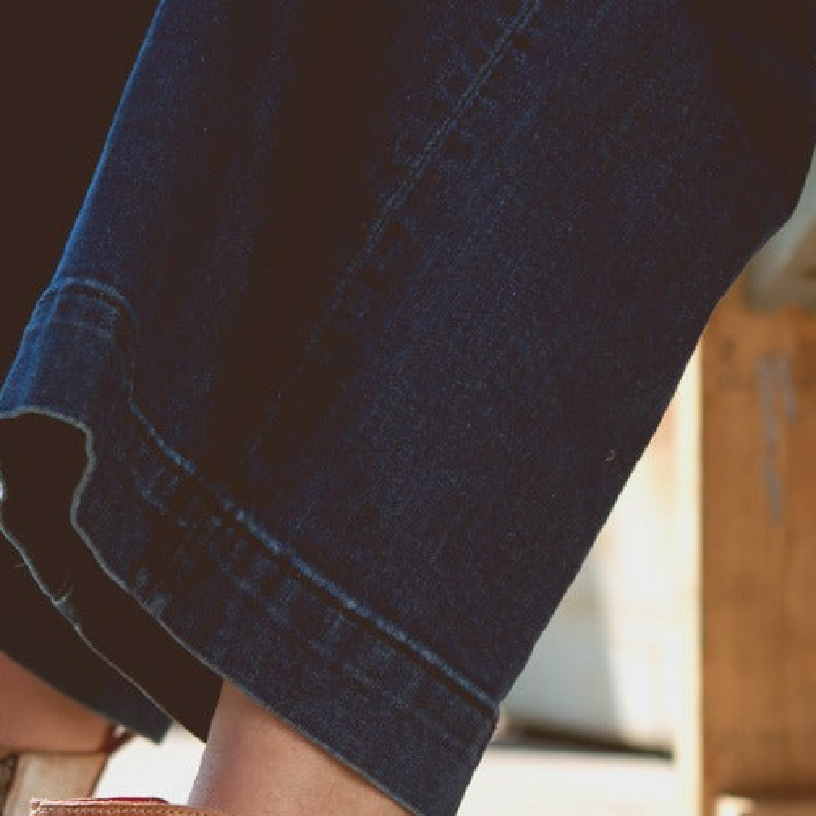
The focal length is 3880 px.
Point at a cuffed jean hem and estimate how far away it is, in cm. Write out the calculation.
Pixel: (206, 570)
Edge pixels: (5, 384), (455, 803)
Span in pixels = √((455 - 5)² + (803 - 384)²) = 615 px
Actual span ≈ 20.4 cm
Distance = focal length × actual span / span in pixels = 3880 × 20.4 / 615 = 128.7 cm
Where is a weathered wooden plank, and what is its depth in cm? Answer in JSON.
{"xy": [766, 573], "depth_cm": 205.2}
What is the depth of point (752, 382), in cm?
202.9
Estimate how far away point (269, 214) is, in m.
1.307
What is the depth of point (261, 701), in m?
1.281
